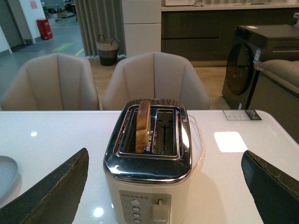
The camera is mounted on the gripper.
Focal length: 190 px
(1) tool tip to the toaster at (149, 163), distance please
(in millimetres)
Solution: 206 mm
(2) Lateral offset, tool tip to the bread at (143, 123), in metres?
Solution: left: 0.020 m
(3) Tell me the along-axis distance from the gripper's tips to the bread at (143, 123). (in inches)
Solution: 8.5 in
